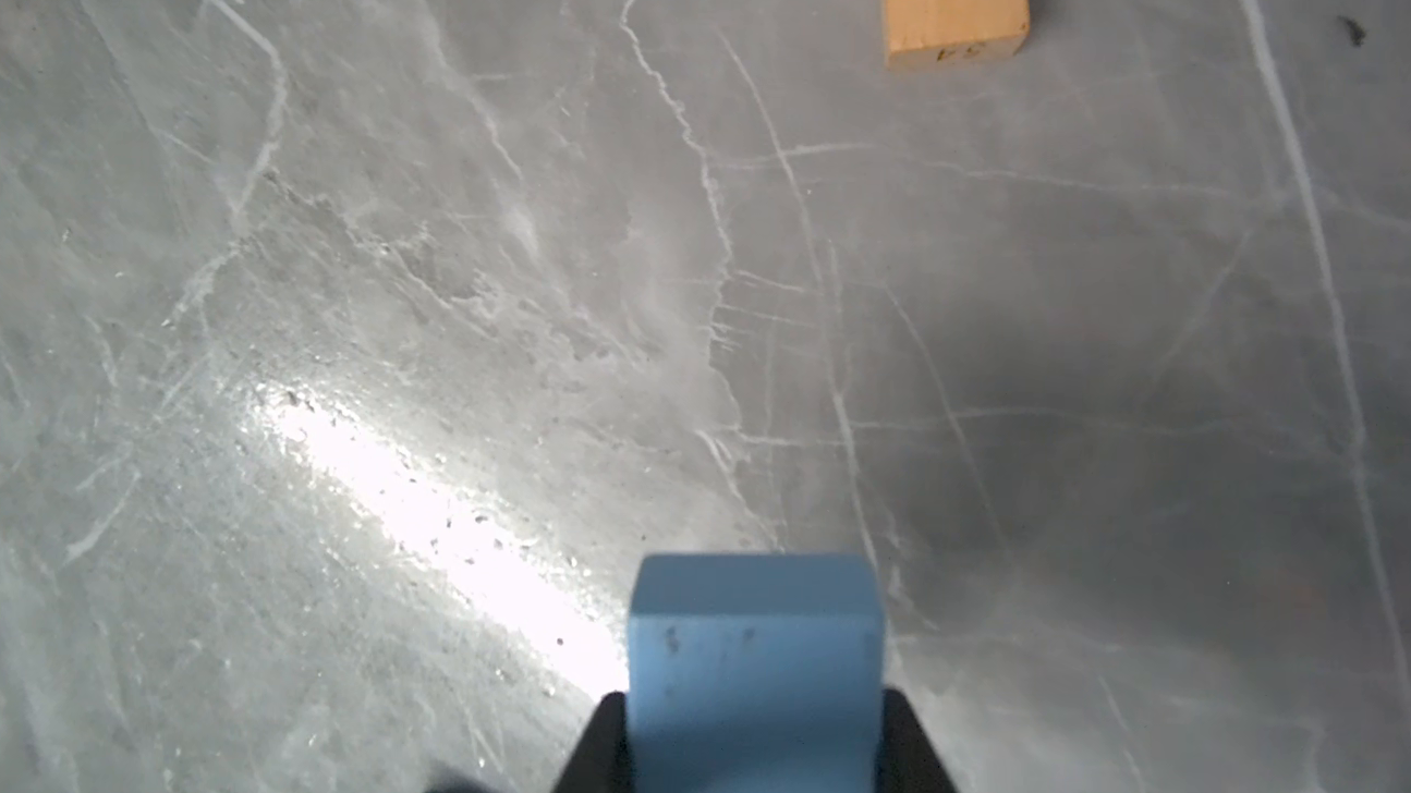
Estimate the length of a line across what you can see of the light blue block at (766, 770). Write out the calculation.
Real span ≈ 2.6 cm
Opposite edges: (633, 770), (874, 770)
Span in pixels = 874 − 633 = 241 px
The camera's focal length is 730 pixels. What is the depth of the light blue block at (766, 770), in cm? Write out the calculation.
Distance from the camera = focal length × real span ÷ span in pixels = 730 × 2.6 ÷ 241 = 7.9 cm
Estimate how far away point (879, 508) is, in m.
0.149
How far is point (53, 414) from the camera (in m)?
0.171
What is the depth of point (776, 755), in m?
0.077
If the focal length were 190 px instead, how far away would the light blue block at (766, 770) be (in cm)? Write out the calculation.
Distance from the camera = focal length × real span ÷ span in pixels = 190 × 2.6 ÷ 241 = 2.0 cm
